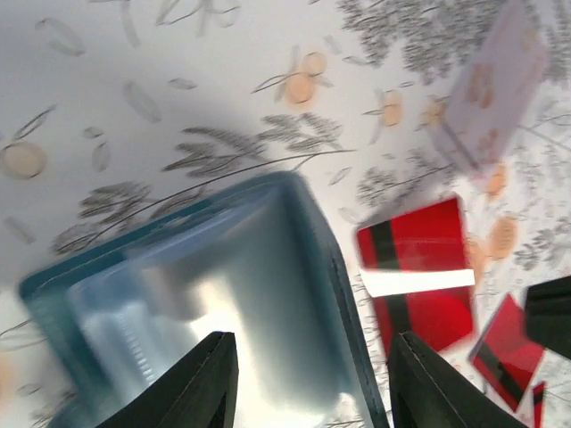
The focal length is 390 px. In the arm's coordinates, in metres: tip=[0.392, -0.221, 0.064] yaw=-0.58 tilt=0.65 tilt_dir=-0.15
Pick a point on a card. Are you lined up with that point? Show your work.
Card: at (501, 75)
Going straight down, the gripper lands at: (229, 286)
Gap right in the picture ≈ 0.156 m
Gap up in the picture ≈ 0.084 m
Picture right, in the arm's axes = (cos(yaw), sin(yaw)) = (cos(-0.58), sin(-0.58)) = (0.836, -0.548)
Picture up, in the arm's axes = (-sin(yaw), cos(yaw)) = (0.548, 0.836)
Move = gap right × picture right + gap up × picture up = 0.156 × (0.836, -0.548) + 0.084 × (0.548, 0.836) = (0.176, -0.015) m
New position = tip + move = (0.392, -0.221) + (0.176, -0.015) = (0.568, -0.236) m
Distance to move = √(0.176² + (-0.015)²) = 0.177 m
Lined up (within 0.02 m)? 0.177 ≥ 0.02, so no
